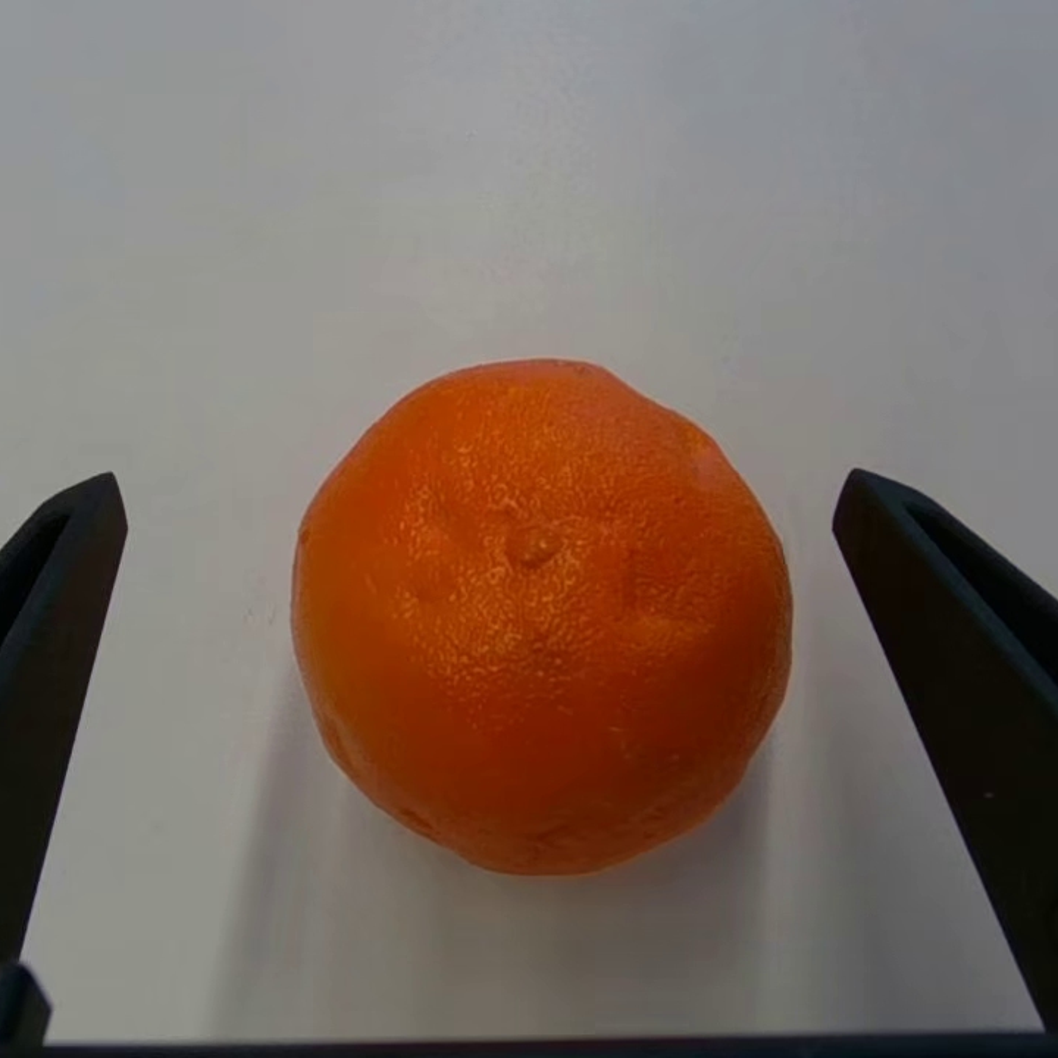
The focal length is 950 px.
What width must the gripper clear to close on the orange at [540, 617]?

68 millimetres

